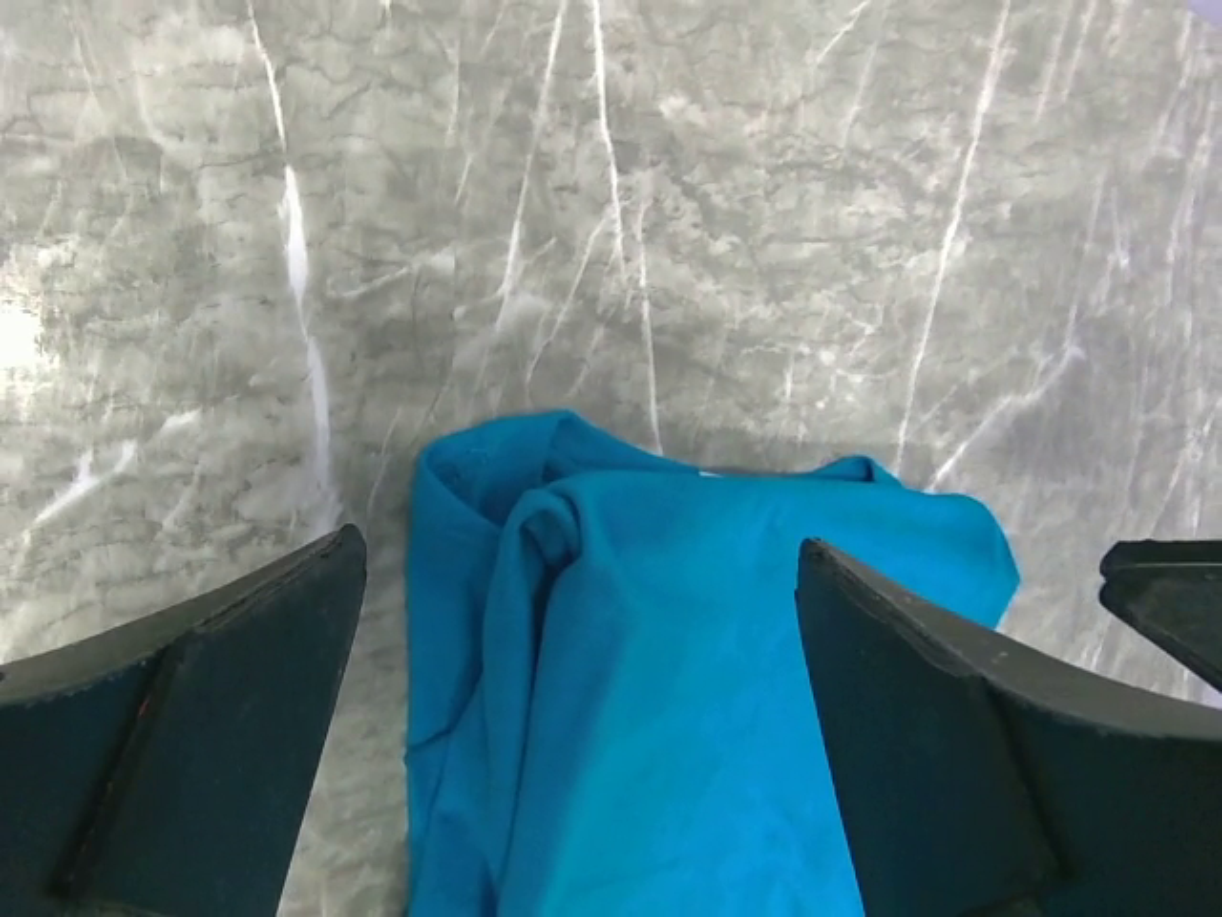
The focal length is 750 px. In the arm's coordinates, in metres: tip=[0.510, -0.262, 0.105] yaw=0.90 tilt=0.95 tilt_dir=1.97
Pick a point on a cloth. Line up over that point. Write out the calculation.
Cloth: pixel (531, 755)
Going straight down, the gripper lands at: (450, 508)
Offset right in the image ≈ 0.013 m
Offset up in the image ≈ -0.063 m
Image right, in the arm's axes = (cos(yaw), sin(yaw)) = (cos(0.90), sin(0.90)) = (0.622, 0.783)
Image up, in the arm's axes = (-sin(yaw), cos(yaw)) = (-0.783, 0.622)
Move = offset right · image right + offset up · image up = 0.013 · (0.622, 0.783) + (-0.063) · (-0.783, 0.622) = (0.057, -0.029) m
Goal = tip + move = (0.510, -0.262) + (0.057, -0.029) = (0.567, -0.291) m
Length of the move = √(0.057² + (-0.029)²) = 0.064 m
Lined up to begin with (within 0.02 m)? 0.064 ≥ 0.02, so no
